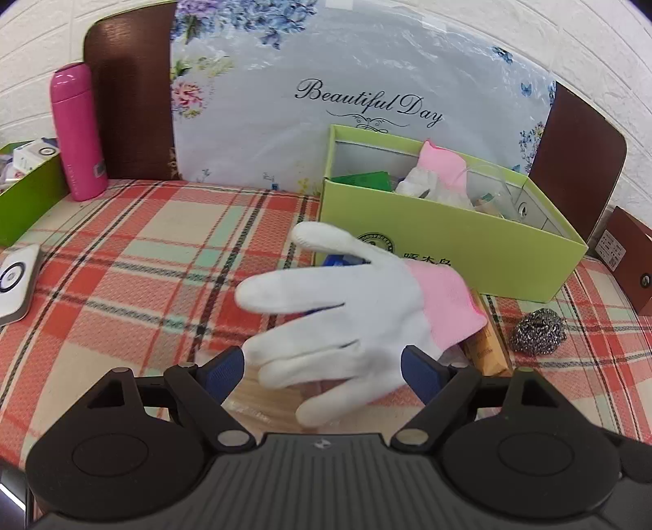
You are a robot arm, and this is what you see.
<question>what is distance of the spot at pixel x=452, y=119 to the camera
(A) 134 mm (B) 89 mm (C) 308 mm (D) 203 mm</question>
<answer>(C)</answer>
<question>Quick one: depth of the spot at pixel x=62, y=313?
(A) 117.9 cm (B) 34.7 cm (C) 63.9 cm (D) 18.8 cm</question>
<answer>(D)</answer>
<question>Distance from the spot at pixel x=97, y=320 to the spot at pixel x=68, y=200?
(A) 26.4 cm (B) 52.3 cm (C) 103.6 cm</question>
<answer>(A)</answer>
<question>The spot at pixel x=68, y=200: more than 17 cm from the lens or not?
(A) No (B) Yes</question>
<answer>(B)</answer>
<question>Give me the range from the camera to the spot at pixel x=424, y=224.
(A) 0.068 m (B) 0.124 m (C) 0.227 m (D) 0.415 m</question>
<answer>(C)</answer>
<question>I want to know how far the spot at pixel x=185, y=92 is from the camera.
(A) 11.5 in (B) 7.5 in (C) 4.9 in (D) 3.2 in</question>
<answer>(A)</answer>
